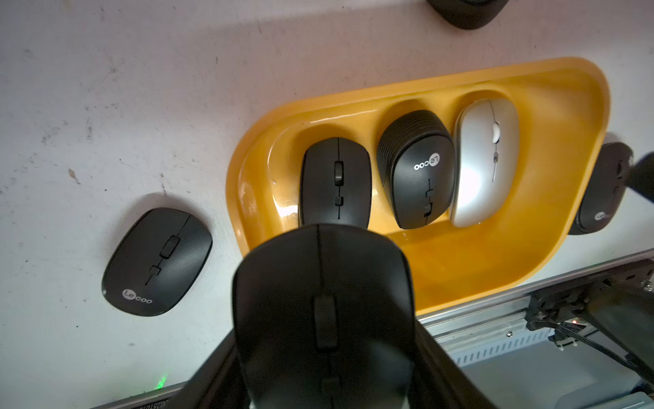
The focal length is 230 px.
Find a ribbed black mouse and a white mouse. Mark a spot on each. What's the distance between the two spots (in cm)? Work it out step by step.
Ribbed black mouse: at (416, 156), depth ≈ 16.7 cm
White mouse: at (487, 132), depth ≈ 18.2 cm
Offset in the image plane ≈ 6.5 cm
Depth offset = 18.2 - 16.7 = 1.5 cm
Distance = √(offset in the image plane² + depth offset²) = √(6.5² + 1.5²) = 6.7 cm
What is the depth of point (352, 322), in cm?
6.9
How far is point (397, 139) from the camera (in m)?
0.168
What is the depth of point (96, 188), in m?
0.168
